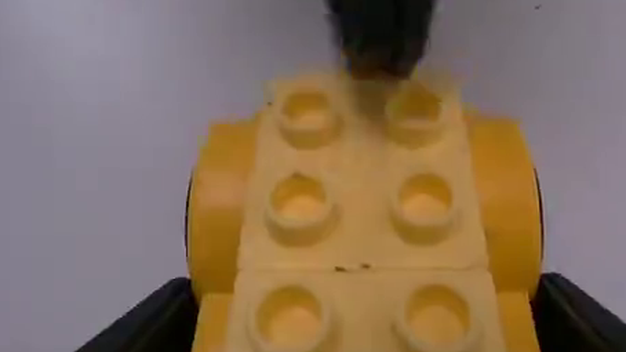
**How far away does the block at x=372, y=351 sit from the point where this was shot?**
About 6.0 cm.

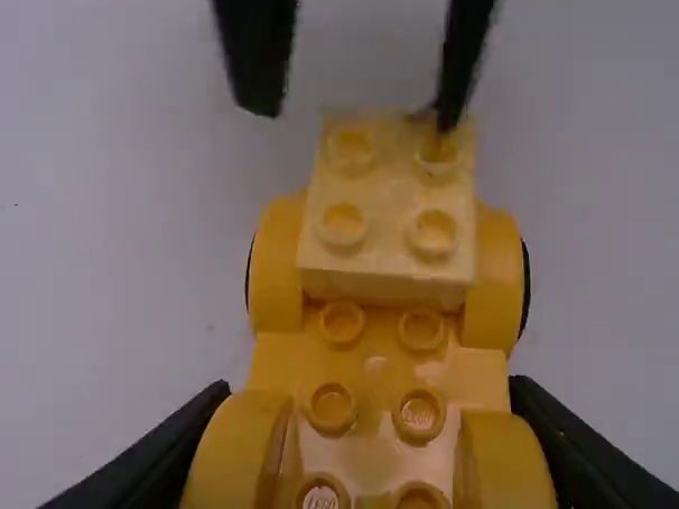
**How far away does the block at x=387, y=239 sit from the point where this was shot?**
About 8.1 cm.

